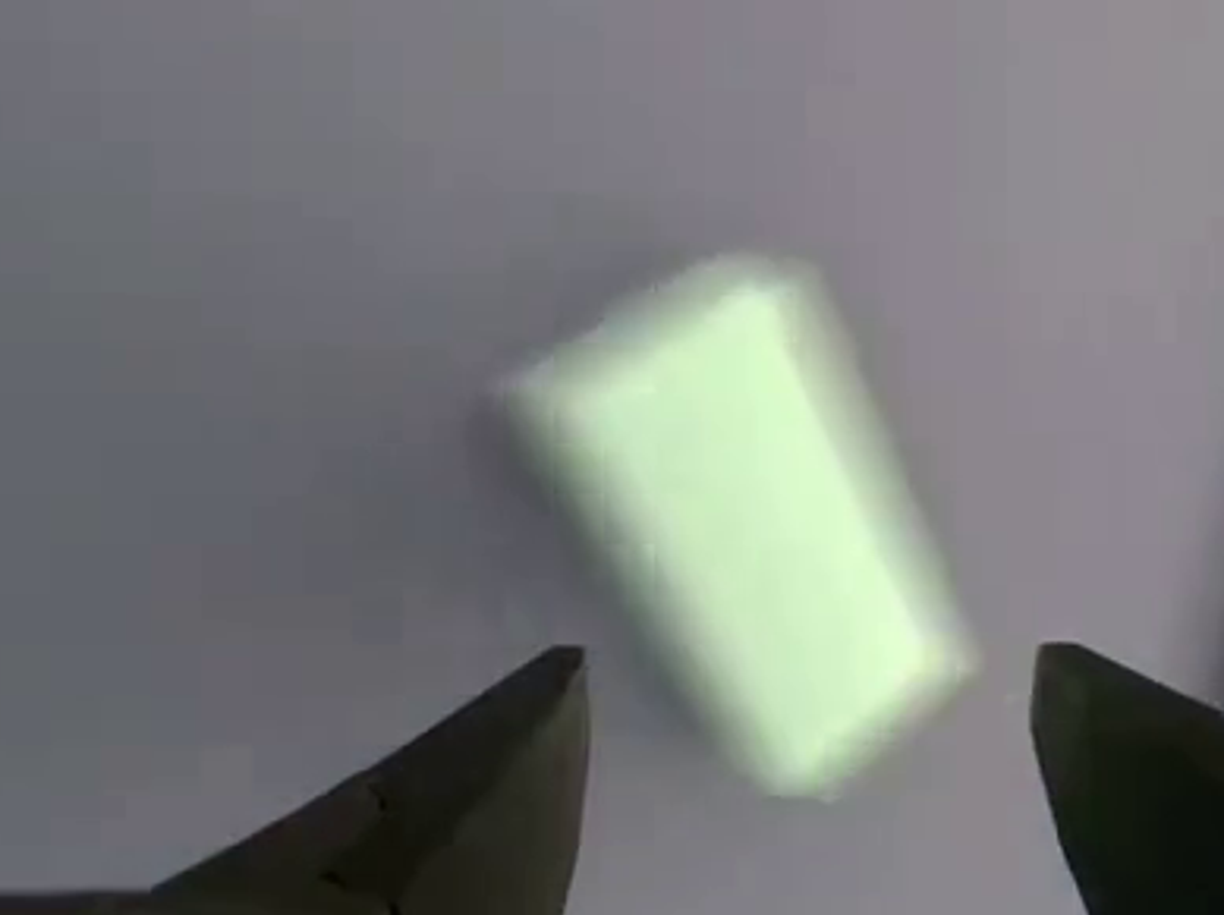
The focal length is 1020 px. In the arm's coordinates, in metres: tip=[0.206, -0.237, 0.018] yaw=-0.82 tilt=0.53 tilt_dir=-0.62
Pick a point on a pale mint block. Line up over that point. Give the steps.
Pale mint block: pixel (737, 523)
Where the gripper would land: (788, 671)
Error right in the picture ≈ -0.007 m
Error up in the picture ≈ 0.017 m
Picture right, in the arm's axes = (cos(yaw), sin(yaw)) = (cos(-0.82), sin(-0.82)) = (0.682, -0.731)
Picture up, in the arm's axes = (-sin(yaw), cos(yaw)) = (0.731, 0.682)
Move = error right × picture right + error up × picture up = -0.007 × (0.682, -0.731) + 0.017 × (0.731, 0.682) = (0.008, 0.017) m
Goal = tip + move = (0.206, -0.237) + (0.008, 0.017) = (0.214, -0.220) m
Distance to move = √(0.008² + 0.017²) = 0.019 m
Lined up to begin with (within 0.02 m)? 0.019 < 0.02, so yes
